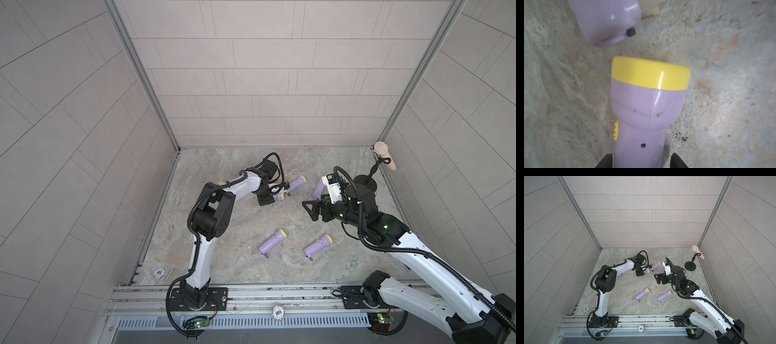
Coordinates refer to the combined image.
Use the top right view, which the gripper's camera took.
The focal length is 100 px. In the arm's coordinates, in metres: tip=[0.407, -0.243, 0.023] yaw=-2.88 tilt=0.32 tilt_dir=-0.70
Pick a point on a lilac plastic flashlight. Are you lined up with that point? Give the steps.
Lilac plastic flashlight: at (649, 104)
Spot straight below the gripper: (643, 150)
Offset right in the picture ≈ 0.009 m
Offset up in the picture ≈ 0.054 m
Picture right, in the arm's axes = (cos(yaw), sin(yaw)) = (cos(-2.88), sin(-2.88)) = (-0.966, -0.259)
Picture up, in the arm's axes = (-sin(yaw), cos(yaw)) = (0.259, -0.966)
Move = offset right × picture right + offset up × picture up = 0.009 × (-0.966, -0.259) + 0.054 × (0.259, -0.966) = (0.005, -0.054) m
Goal = tip + move = (0.407, -0.243) + (0.005, -0.054) = (0.412, -0.297) m
Distance to move = √(0.005² + (-0.054)²) = 0.054 m
Lined up (within 0.02 m)? 0.054 ≥ 0.02, so no
